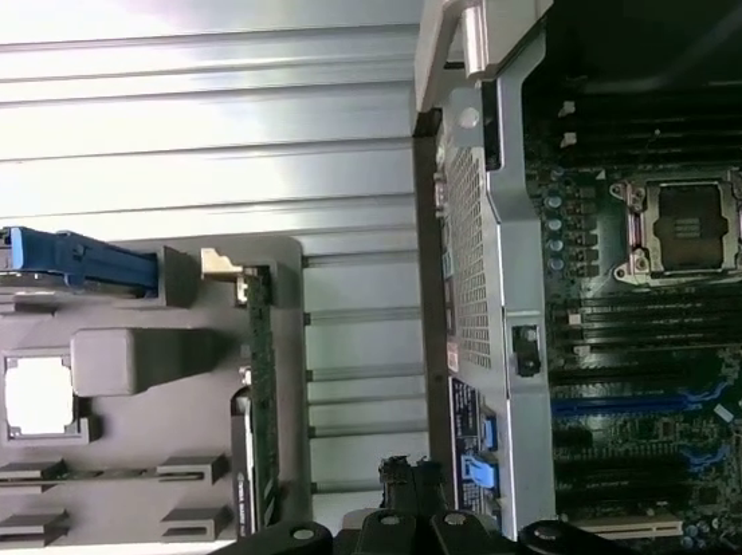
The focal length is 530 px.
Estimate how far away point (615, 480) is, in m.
0.35
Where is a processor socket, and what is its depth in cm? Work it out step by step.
Pixel: (689, 220)
Edge pixels: (683, 174), (688, 281)
Size in the image = sqrt((688 - 683)^2 + (281 - 174)^2) = 107 px
Physical size ≈ 7.2 cm
Distance = focal length * physical size / size in the image = 530 * 7.2 / 107 = 35.7 cm
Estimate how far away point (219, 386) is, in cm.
36.3
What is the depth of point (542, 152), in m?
0.35
